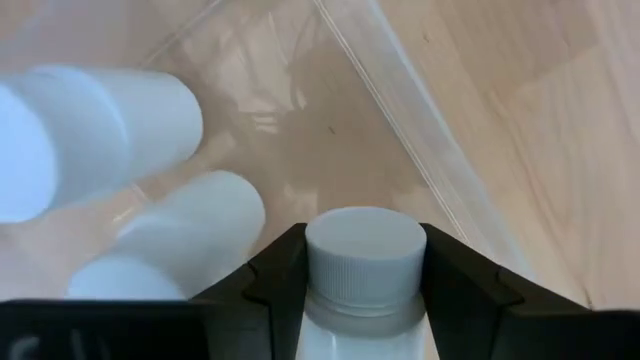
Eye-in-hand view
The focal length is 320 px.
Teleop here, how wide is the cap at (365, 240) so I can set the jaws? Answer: approximately 0.030 meters
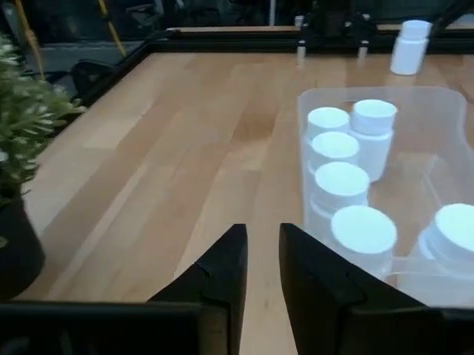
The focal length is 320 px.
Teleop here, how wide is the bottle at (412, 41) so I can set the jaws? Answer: approximately 0.045 meters
